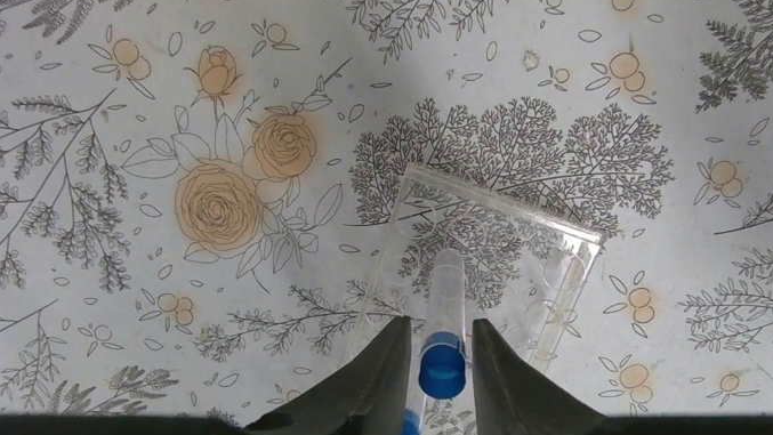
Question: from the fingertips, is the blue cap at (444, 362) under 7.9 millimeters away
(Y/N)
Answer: N

